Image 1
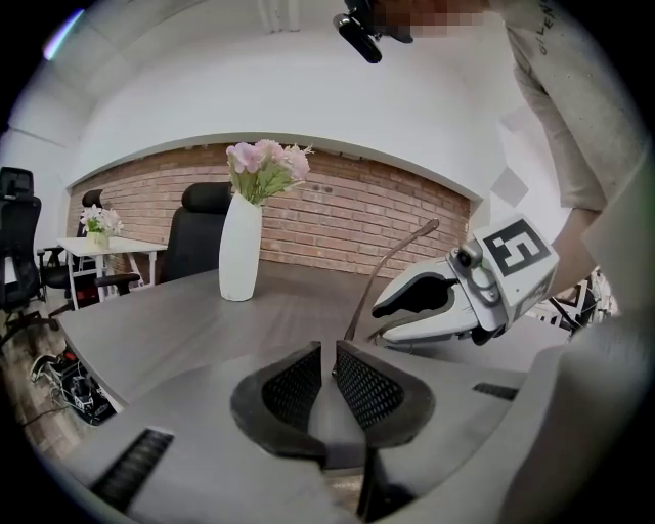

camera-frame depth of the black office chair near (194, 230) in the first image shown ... 658mm
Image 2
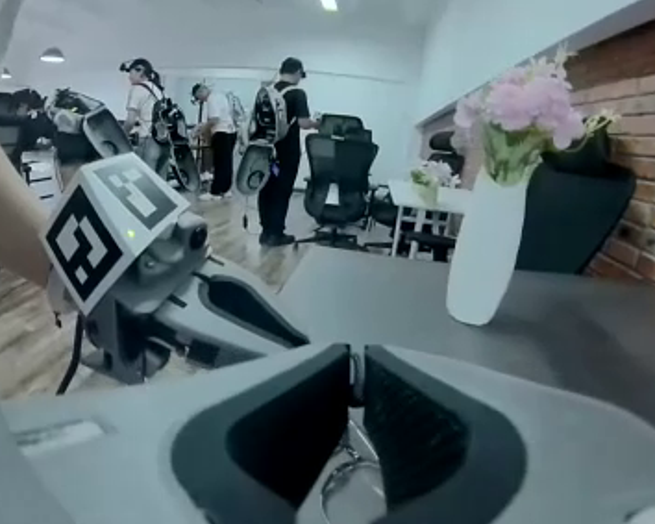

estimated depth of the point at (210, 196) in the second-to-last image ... 656mm
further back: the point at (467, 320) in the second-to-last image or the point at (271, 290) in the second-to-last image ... The point at (271, 290) in the second-to-last image
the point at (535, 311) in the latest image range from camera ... 356mm
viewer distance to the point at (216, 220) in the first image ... 682mm
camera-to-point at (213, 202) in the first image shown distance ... 664mm
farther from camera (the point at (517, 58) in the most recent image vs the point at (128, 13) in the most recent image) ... The point at (128, 13) in the most recent image
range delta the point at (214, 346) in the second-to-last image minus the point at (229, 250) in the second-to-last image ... -106mm
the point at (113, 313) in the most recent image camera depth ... 137mm
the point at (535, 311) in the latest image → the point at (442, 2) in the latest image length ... 3708mm
